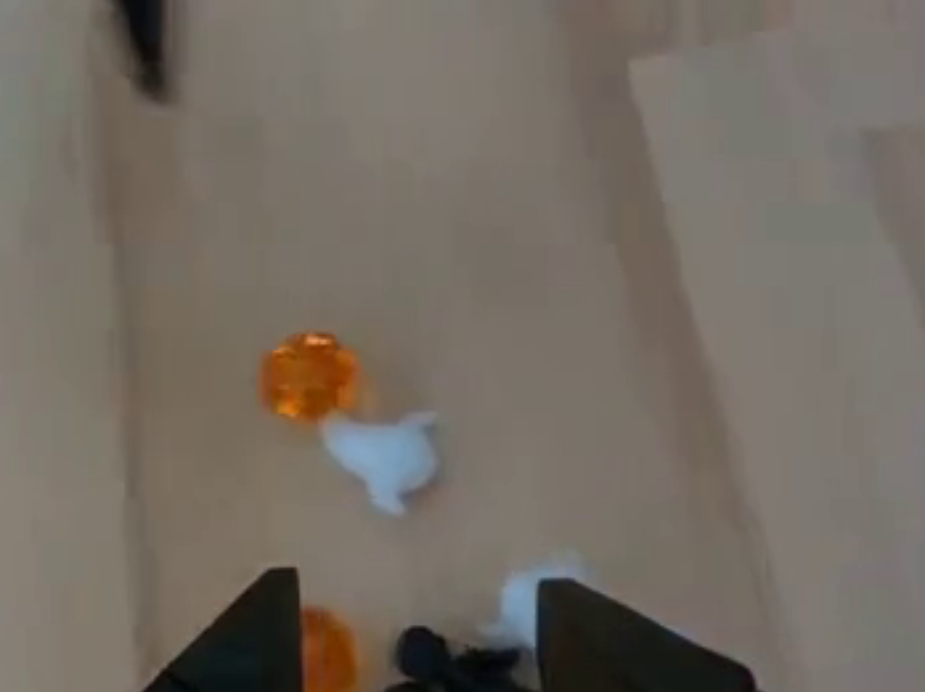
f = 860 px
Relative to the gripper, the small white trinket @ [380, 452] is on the left.
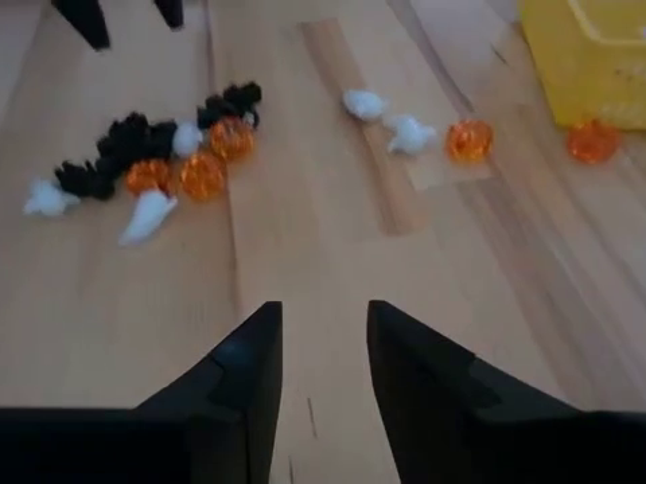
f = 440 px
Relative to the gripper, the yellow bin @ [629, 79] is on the right.
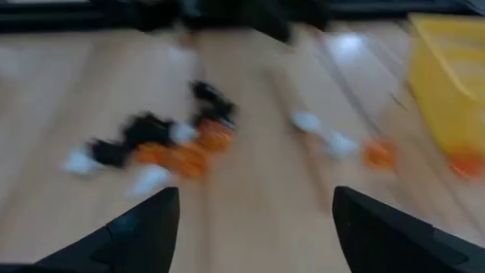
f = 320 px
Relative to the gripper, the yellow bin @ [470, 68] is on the right.
